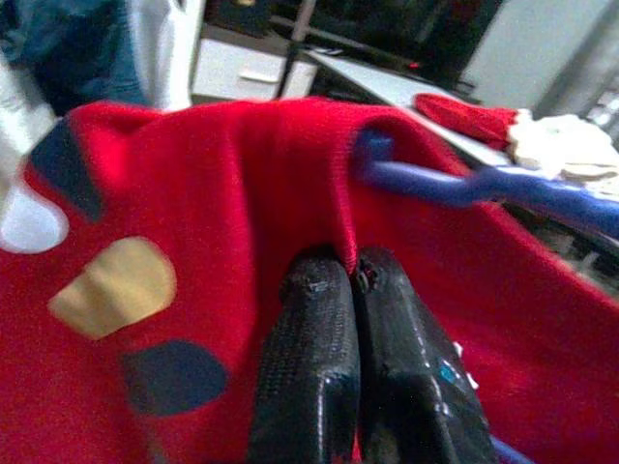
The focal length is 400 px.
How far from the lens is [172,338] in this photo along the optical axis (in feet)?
0.341

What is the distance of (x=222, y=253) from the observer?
0.094m

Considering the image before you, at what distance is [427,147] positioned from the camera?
0.288 feet

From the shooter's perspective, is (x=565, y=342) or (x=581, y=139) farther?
(x=581, y=139)

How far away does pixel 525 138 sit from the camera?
2.781 feet

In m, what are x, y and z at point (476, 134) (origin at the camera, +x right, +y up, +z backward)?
(0.370, 0.216, -0.868)

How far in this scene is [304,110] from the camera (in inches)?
3.30

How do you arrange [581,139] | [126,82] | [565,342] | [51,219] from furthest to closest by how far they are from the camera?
[581,139] → [126,82] → [51,219] → [565,342]

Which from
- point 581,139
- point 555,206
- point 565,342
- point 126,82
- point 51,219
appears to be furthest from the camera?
point 581,139

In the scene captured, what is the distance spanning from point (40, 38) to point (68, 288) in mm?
625

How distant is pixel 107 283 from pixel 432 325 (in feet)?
0.313

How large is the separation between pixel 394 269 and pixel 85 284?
9.9cm

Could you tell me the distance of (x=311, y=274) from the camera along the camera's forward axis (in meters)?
0.075

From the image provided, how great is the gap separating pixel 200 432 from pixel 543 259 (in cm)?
9.4

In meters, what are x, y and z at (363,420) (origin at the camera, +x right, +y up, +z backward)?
(0.008, -0.030, -0.062)

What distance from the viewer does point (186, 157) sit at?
10.1 centimetres

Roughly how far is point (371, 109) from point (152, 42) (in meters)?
0.678

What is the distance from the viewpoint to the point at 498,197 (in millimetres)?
78

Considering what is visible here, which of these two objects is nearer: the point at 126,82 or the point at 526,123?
the point at 126,82

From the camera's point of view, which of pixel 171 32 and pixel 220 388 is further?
pixel 171 32

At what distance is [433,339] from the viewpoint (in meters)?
0.064

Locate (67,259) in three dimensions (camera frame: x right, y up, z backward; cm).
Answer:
(-7.8, -0.9, -12.7)

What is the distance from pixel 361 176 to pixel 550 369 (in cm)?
6.9
